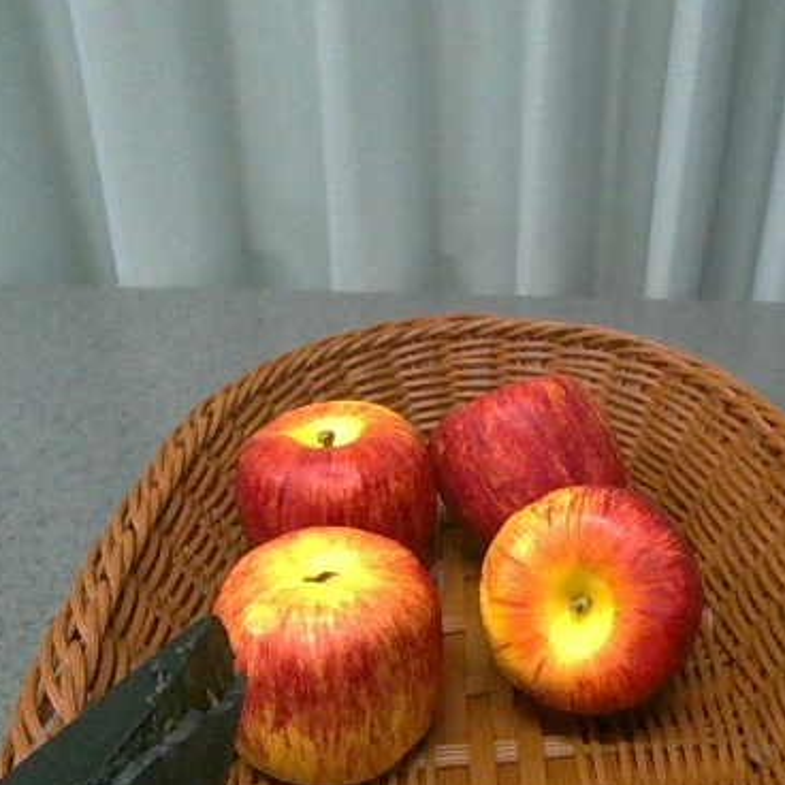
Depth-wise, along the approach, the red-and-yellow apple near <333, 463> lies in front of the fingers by 16.9 centimeters.
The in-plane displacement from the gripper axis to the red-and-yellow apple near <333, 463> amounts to 6.3 centimeters left and 7.8 centimeters down.
